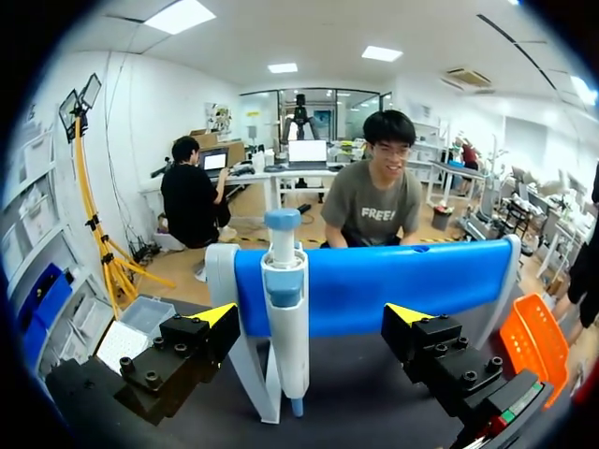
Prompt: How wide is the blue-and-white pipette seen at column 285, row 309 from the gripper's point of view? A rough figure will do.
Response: 2 cm

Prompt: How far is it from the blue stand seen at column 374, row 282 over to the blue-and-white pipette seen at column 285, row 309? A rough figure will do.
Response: 6 cm

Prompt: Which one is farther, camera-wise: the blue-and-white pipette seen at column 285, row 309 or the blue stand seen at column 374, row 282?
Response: the blue stand

